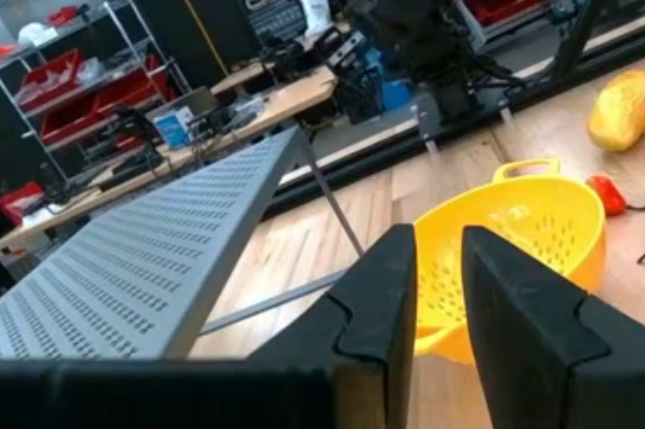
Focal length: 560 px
Prompt: In the camera image, if the gripper moves a little to the right, is it moving away from or toward the yellow colander?
Response: toward

Prompt: Imagine wiping the image blank with a sideways stroke beginning at the left border. Does the yellow colander vanish ahead of the centre point?
Response: no

